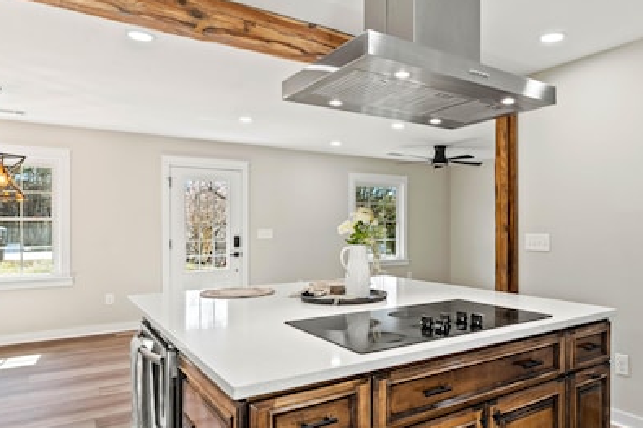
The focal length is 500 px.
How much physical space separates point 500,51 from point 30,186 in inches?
201

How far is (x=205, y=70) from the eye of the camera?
3.78m

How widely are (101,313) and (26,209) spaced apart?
1.37 m

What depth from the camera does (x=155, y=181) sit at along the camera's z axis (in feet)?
20.9

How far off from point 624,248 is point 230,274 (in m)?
5.06

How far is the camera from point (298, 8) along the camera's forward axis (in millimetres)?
2746

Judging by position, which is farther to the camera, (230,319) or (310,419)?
(230,319)

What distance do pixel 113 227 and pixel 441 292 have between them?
184 inches

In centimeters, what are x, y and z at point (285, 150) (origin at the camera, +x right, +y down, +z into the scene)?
(-46, -88, 720)

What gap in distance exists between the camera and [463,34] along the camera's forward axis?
1890 mm

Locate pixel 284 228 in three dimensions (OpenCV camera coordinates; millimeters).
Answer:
(-485, 220, 7173)

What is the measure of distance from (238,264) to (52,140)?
2477 millimetres

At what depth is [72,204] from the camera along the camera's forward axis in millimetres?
5988

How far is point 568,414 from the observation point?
1775 millimetres

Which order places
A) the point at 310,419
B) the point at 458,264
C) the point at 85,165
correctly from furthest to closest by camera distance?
the point at 458,264 → the point at 85,165 → the point at 310,419

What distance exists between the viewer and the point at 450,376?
1.51 meters

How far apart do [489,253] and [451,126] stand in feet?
18.5

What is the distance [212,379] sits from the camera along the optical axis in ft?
4.50

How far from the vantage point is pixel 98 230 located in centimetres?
611

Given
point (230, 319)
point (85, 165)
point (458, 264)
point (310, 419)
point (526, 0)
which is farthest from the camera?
point (458, 264)

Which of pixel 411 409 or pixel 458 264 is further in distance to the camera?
pixel 458 264

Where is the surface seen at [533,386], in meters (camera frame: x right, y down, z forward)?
(0.77, 0.63, 1.69)

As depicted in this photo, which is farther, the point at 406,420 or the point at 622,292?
the point at 622,292
